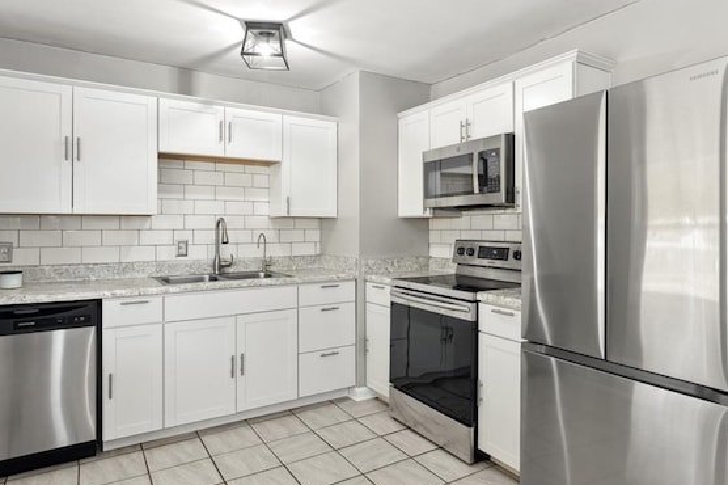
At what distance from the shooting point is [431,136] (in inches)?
135

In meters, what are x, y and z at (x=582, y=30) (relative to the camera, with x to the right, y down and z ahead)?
(1.28, -1.24, 2.74)

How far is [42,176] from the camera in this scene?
2.85m

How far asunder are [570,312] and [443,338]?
0.97 metres

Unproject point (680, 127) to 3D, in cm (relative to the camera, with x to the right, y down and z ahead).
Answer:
(108, -39, 159)

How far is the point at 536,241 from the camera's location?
2108 millimetres

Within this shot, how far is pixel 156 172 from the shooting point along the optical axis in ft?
10.4

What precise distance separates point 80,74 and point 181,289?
1644 mm

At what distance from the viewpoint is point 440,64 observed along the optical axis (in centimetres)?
347

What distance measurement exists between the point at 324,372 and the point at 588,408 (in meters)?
2.04

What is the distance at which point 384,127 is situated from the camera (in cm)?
374

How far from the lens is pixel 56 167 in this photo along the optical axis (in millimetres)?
2885

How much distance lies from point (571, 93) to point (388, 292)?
1733 millimetres

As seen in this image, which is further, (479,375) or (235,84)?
(235,84)

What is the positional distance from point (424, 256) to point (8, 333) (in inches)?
109

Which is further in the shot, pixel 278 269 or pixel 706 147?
pixel 278 269

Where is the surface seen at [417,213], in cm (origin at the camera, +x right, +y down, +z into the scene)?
(40, -22, 360)

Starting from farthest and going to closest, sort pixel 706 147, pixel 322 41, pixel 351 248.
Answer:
pixel 351 248
pixel 322 41
pixel 706 147

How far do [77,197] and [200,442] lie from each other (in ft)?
5.49

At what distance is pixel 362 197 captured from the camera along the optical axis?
11.8ft

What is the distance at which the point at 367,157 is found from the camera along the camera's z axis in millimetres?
3640

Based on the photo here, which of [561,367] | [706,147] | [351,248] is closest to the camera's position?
[706,147]
